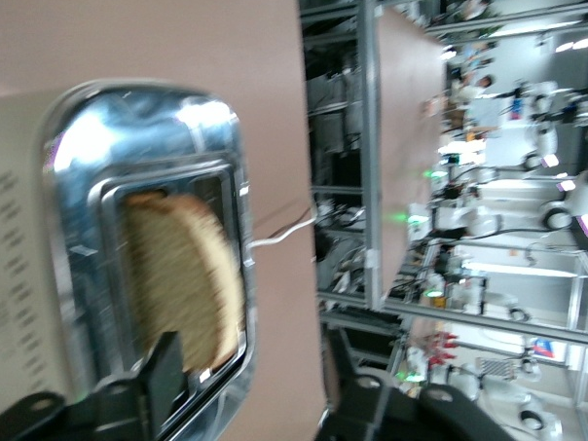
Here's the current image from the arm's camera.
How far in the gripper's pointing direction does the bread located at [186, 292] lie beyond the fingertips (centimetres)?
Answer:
About 3.7 centimetres.
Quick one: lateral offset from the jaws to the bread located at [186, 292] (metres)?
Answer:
0.038 metres left.
